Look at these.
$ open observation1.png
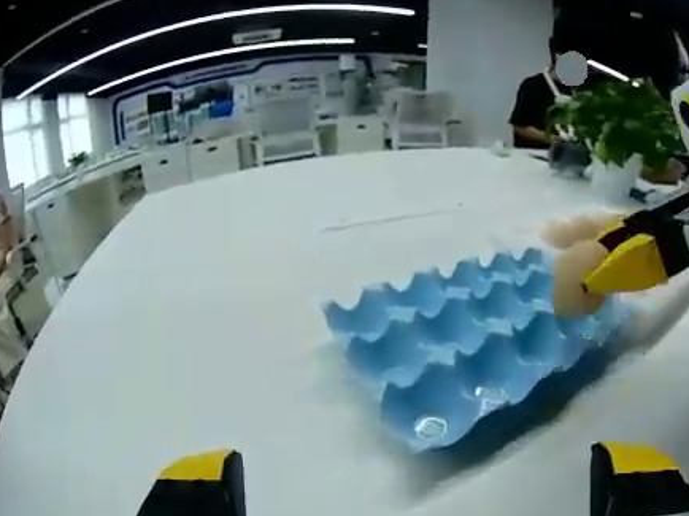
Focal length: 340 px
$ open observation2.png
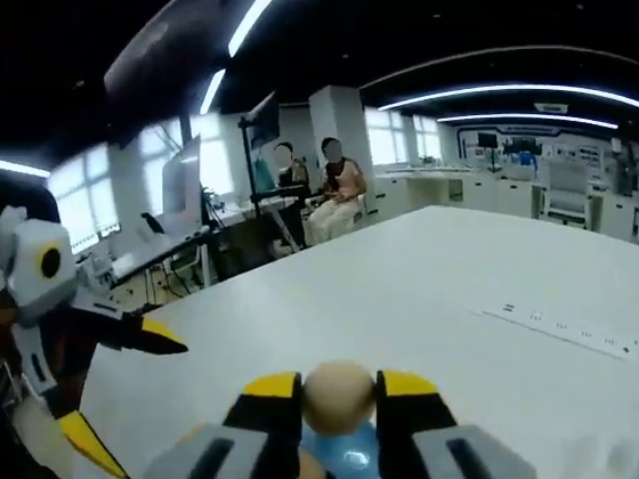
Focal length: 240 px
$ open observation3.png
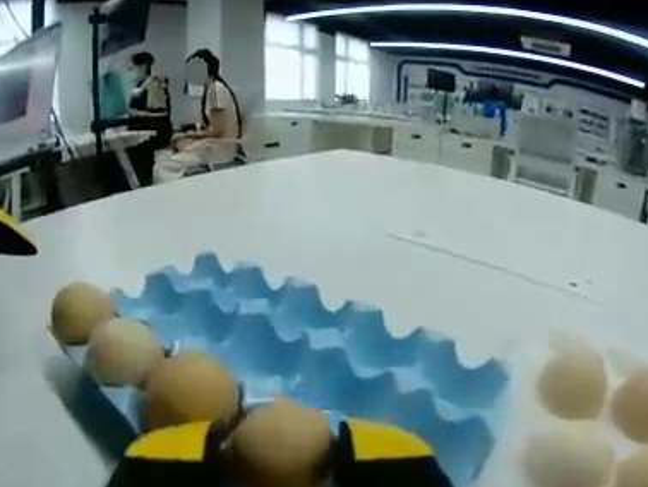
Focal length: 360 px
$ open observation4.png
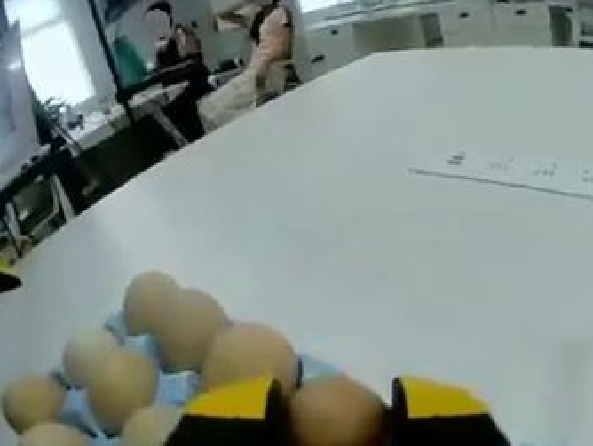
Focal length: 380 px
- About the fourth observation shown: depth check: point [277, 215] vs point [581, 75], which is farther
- point [581, 75]
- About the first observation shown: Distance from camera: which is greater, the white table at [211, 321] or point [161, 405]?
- the white table at [211, 321]
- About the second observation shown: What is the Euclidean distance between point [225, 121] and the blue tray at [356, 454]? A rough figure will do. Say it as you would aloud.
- four hundred seventy-four centimetres
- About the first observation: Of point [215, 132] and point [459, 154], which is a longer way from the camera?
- point [215, 132]
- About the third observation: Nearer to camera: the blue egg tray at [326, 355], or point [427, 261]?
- the blue egg tray at [326, 355]
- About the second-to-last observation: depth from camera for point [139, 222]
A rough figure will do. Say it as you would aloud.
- forty-four centimetres
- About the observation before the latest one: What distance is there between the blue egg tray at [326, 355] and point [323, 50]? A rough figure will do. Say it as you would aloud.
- six hundred forty centimetres
